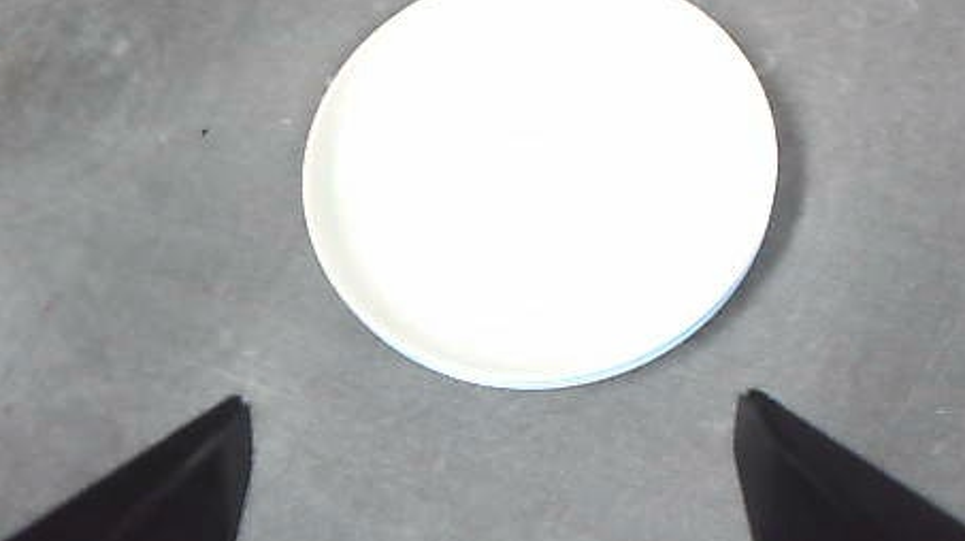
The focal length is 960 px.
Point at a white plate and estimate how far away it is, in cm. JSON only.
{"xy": [544, 150], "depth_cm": 44.2}
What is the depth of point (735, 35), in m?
0.463
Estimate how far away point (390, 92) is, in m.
0.459
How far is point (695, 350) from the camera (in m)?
0.393
